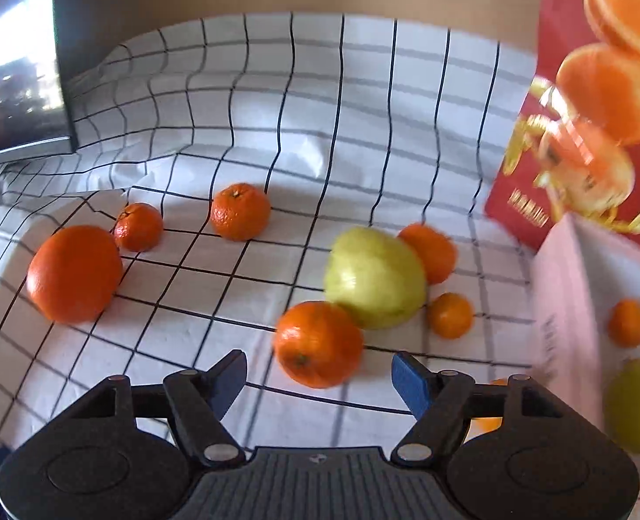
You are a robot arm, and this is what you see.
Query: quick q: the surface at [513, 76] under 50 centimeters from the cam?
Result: Yep
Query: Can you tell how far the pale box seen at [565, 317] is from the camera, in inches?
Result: 6.3 inches
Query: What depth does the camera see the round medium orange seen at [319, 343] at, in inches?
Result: 6.1 inches
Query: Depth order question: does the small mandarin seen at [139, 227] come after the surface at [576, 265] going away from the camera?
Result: Yep
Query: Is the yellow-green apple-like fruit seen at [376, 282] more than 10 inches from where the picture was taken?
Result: Nope
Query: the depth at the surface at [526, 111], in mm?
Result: 209 millimeters
